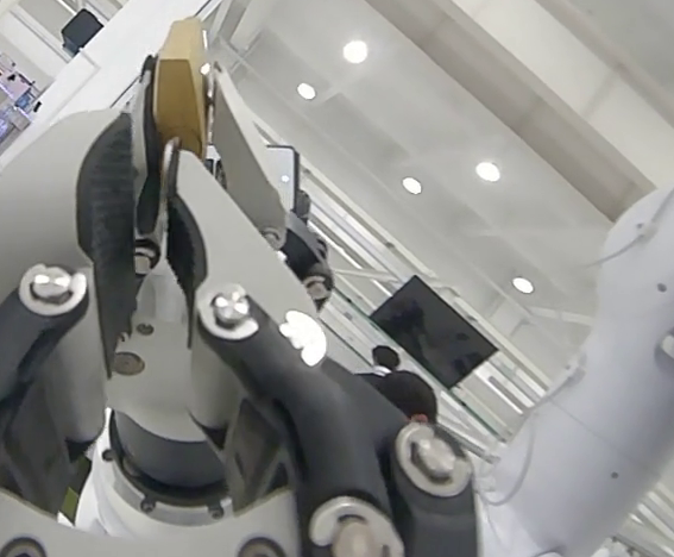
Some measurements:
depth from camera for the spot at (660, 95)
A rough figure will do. 598 cm.
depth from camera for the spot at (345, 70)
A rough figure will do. 623 cm.
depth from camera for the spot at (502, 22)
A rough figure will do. 551 cm.
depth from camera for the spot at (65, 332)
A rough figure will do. 9 cm.
